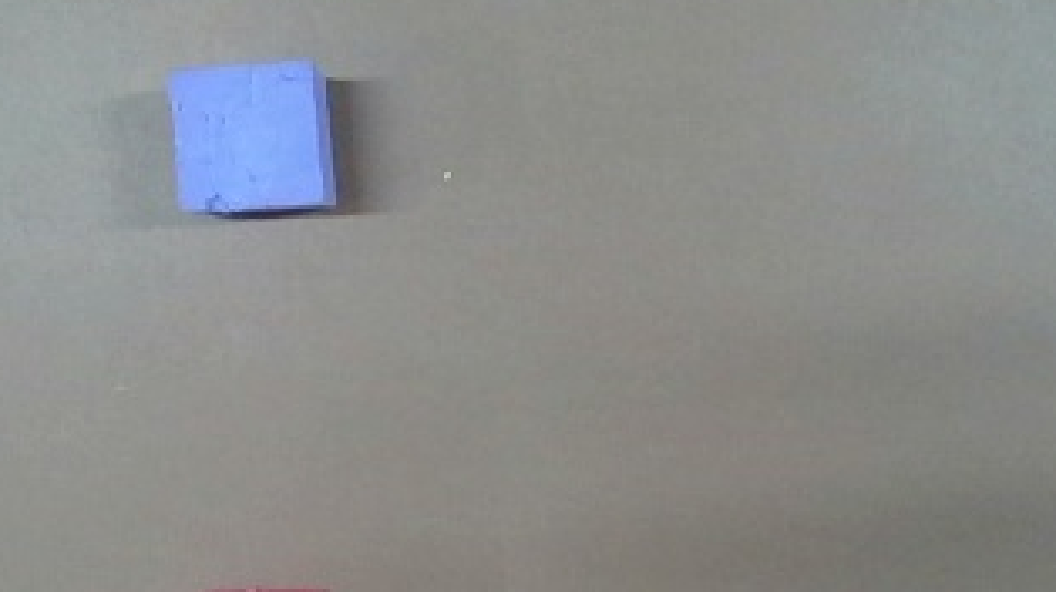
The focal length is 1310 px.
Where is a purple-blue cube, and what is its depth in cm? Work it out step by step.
Position in the image: (253, 139)
Edges: (177, 145), (328, 132)
Apparent size = √((328 - 177)² + (145 - 132)²) = 152 px
True size ≈ 6.4 cm
Distance from the camera = focal length × true size / apparent size = 1310 × 6.4 / 152 = 55.2 cm
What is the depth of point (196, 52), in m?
0.597
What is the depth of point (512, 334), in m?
0.619
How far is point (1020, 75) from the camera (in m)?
0.600
